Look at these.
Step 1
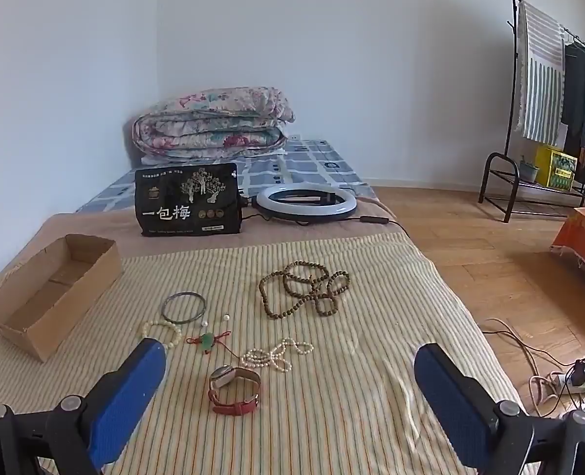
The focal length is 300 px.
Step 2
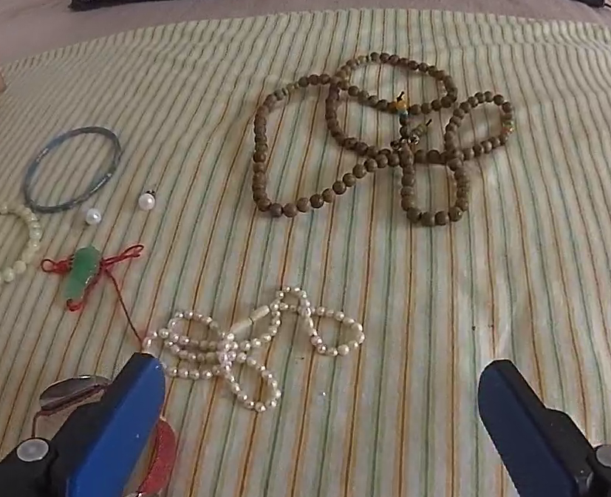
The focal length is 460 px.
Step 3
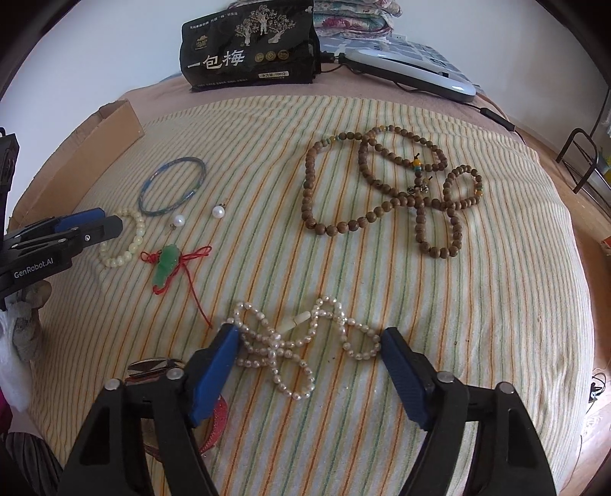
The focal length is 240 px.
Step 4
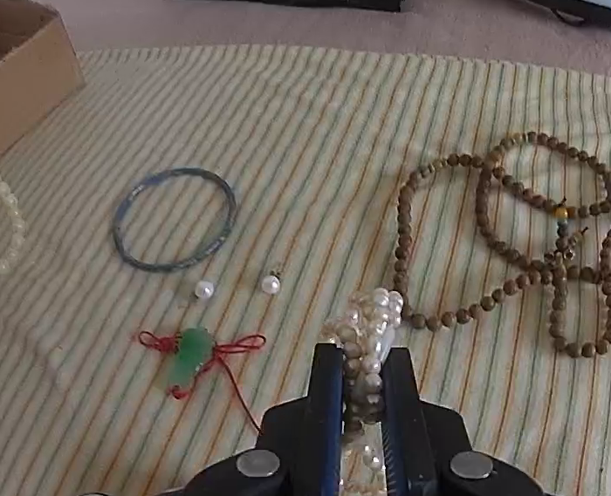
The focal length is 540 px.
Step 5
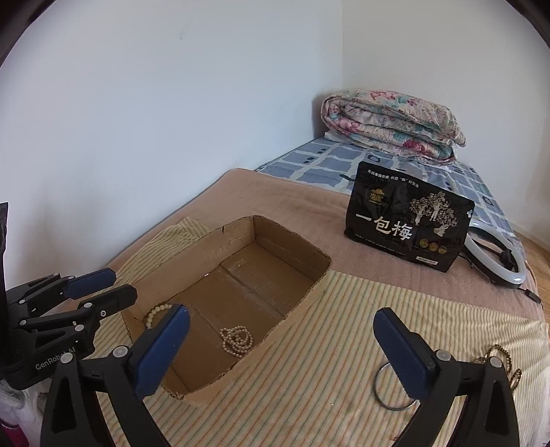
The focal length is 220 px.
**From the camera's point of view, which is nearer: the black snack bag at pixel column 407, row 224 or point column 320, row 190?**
Of the black snack bag at pixel column 407, row 224 and point column 320, row 190, nearest the camera position is the black snack bag at pixel column 407, row 224.

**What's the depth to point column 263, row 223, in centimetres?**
Looking through the camera, point column 263, row 223 is about 36.4 centimetres away.

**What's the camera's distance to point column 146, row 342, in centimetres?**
From where the picture was taken, point column 146, row 342 is about 6.8 centimetres away.

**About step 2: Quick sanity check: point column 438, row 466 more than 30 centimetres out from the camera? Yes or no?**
No.

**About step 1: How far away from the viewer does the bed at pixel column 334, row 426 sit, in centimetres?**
The bed at pixel column 334, row 426 appears at a camera distance of 26.0 centimetres.

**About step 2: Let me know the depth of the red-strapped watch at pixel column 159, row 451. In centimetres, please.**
As far as I can tell, the red-strapped watch at pixel column 159, row 451 is 15.4 centimetres from the camera.

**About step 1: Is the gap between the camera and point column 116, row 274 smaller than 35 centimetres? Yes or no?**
No.

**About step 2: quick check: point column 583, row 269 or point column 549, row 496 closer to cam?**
Of the two, point column 583, row 269 and point column 549, row 496, the one nearest the camera is point column 549, row 496.

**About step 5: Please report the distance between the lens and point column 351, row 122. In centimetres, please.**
From where the picture was taken, point column 351, row 122 is about 96.8 centimetres away.

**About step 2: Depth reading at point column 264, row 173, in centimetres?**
The z-distance from the camera to point column 264, row 173 is 22.9 centimetres.

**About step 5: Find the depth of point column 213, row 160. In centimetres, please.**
The photo places point column 213, row 160 at a depth of 59.5 centimetres.

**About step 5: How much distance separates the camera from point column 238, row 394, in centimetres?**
Point column 238, row 394 appears at a camera distance of 19.5 centimetres.

